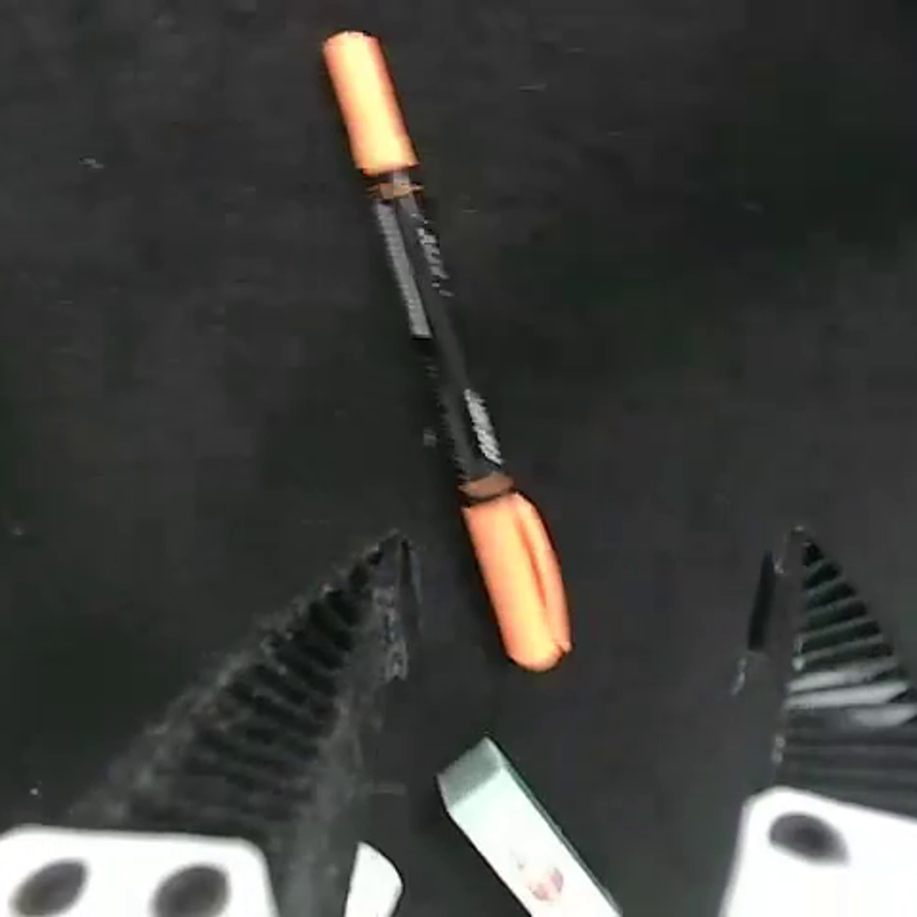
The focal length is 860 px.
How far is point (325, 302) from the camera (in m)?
0.19
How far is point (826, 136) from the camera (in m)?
0.23
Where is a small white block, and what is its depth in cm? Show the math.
Location: (518, 841)
Edges: (494, 870), (555, 824)
Size in pixels = sqrt((555 - 494)**2 + (870 - 824)**2) = 76 px
Actual size ~ 1.8 cm
Depth = focal length * actual size / size in pixels = 860 * 1.8 / 76 = 20.4 cm
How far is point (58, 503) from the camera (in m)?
0.18
